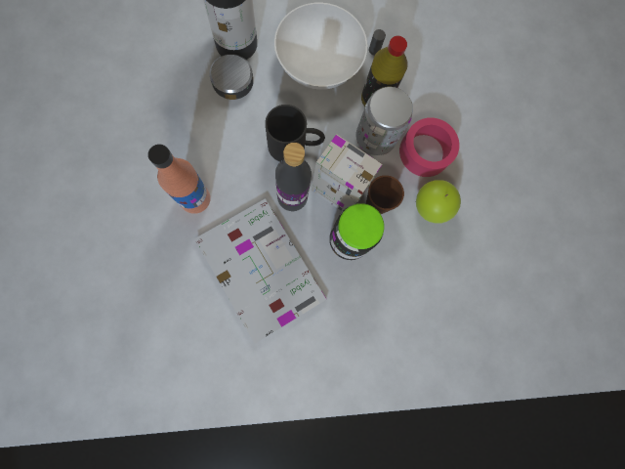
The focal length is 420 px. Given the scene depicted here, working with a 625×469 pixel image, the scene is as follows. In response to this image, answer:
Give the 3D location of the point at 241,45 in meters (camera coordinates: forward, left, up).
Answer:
(0.821, 0.139, 0.372)

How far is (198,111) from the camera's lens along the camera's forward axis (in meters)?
0.84

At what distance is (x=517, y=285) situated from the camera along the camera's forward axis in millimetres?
816

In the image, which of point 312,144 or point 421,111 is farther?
point 421,111

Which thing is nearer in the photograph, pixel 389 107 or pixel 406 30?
pixel 389 107

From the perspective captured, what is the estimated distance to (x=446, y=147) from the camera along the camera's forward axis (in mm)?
837

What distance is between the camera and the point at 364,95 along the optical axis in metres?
0.84

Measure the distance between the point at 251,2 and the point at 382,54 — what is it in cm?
25.4

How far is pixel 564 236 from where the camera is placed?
2.755 ft

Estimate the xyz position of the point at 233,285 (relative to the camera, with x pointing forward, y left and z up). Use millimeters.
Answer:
(771, 145, -95)

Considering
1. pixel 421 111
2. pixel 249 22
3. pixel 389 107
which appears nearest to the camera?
pixel 389 107

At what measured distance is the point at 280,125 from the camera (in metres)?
0.83

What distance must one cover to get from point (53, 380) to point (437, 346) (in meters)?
0.70

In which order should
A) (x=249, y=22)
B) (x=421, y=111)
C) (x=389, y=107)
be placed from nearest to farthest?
(x=389, y=107), (x=249, y=22), (x=421, y=111)

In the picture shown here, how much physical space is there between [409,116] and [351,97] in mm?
184

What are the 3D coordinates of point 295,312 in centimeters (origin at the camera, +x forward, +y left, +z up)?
(76.9, 3.1, -14.3)

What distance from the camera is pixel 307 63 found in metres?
0.87

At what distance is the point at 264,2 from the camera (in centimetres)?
89.9

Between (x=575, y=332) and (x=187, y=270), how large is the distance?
75.4cm

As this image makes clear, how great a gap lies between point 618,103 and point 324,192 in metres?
0.68

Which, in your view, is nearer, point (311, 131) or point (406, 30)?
point (311, 131)

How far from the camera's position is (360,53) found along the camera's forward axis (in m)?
0.84

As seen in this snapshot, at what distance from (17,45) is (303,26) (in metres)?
0.58
